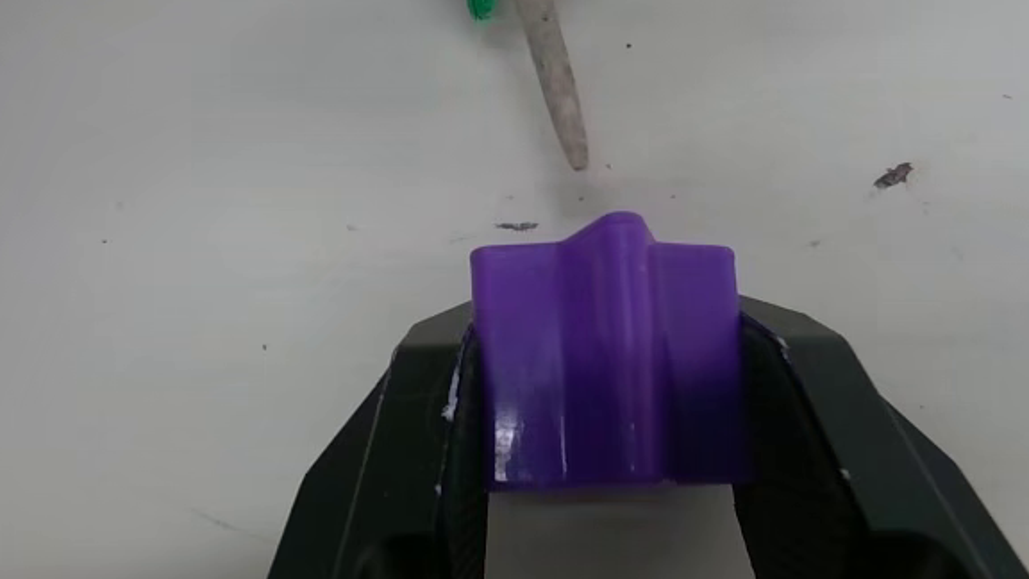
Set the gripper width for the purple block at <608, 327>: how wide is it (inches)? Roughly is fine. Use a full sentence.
Width-wise, the purple block at <608, 327> comes in at 1 in.
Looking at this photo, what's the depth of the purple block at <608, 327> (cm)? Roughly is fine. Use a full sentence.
From the lens, the purple block at <608, 327> is about 8 cm away.
